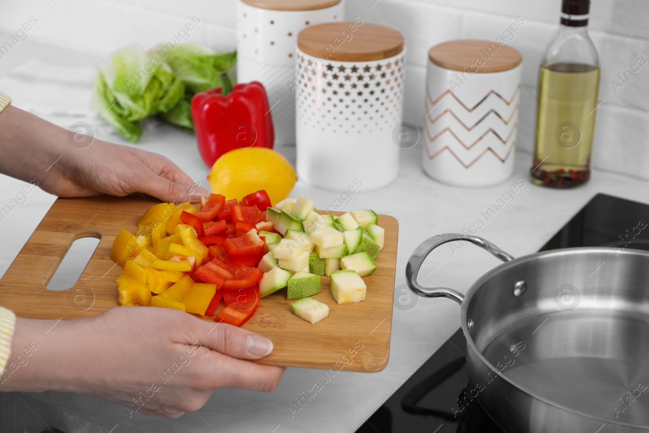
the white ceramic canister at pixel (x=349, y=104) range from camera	39.5 in
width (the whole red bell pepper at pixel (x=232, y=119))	3.2 in
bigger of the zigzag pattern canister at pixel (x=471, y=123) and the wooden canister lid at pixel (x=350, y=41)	the zigzag pattern canister
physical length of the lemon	3.3 in
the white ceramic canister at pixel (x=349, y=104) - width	4.1 in
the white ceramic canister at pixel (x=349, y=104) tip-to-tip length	6.7 in
